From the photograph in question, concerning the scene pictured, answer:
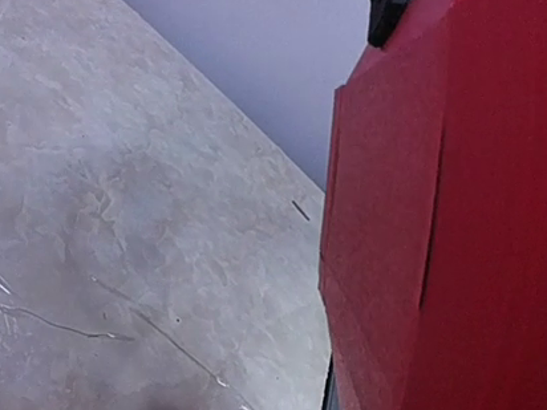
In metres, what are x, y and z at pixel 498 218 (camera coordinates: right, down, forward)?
(0.036, 0.002, 0.068)

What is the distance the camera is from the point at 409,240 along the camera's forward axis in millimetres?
98

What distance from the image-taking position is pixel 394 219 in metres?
0.11

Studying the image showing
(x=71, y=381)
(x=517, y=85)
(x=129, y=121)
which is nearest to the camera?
(x=517, y=85)

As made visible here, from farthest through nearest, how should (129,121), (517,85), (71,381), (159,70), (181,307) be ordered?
(159,70), (129,121), (181,307), (71,381), (517,85)

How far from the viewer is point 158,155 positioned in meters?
0.40

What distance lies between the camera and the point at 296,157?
0.73m

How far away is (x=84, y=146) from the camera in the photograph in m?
0.33

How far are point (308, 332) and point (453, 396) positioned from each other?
321 mm

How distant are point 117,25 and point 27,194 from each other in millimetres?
365

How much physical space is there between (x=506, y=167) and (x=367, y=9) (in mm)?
638

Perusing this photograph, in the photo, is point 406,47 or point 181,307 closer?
point 406,47

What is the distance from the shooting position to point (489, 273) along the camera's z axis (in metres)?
0.07

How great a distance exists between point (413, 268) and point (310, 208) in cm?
49.4

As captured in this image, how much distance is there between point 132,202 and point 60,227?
0.247ft

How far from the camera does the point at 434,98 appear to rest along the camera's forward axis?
0.293 ft

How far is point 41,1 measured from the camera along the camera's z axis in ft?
1.45

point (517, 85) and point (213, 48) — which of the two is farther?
point (213, 48)

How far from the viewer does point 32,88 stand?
330 millimetres

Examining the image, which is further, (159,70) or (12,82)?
(159,70)

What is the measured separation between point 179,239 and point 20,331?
0.527 ft

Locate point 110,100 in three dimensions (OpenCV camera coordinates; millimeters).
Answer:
(-149, -98, 408)

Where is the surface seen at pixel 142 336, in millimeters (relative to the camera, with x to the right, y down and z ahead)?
(-74, 74, 252)
